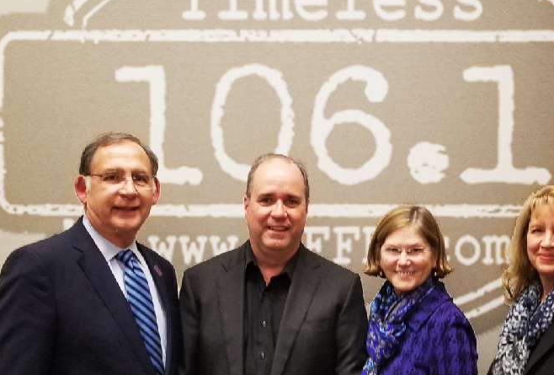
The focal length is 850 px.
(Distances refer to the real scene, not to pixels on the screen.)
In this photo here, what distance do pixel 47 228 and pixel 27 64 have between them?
2.09 feet

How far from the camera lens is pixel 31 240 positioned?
3.33 metres

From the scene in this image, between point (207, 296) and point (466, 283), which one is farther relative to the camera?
point (466, 283)

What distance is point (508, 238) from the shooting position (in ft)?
10.5

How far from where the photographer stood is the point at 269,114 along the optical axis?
327 cm

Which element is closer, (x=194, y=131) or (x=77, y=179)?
(x=77, y=179)

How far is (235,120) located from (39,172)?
30.7 inches

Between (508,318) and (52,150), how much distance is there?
1.82 metres

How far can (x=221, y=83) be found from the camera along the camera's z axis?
10.8 ft

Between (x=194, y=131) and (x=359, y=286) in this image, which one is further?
(x=194, y=131)

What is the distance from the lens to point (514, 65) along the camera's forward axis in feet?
10.5

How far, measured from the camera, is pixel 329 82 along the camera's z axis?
326 cm

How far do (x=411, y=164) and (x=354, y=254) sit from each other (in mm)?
403

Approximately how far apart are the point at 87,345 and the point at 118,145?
613 mm

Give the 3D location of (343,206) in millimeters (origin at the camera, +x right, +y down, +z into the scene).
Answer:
(253, 74, 3252)

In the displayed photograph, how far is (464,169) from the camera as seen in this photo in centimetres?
322

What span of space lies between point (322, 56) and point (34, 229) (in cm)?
129

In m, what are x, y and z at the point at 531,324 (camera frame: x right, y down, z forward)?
(0.77, 0.41, 2.54)

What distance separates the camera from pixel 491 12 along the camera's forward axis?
321 cm

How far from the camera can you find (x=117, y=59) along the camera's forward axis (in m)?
3.31

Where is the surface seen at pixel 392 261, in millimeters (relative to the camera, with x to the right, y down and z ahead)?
(365, 233, 2673)
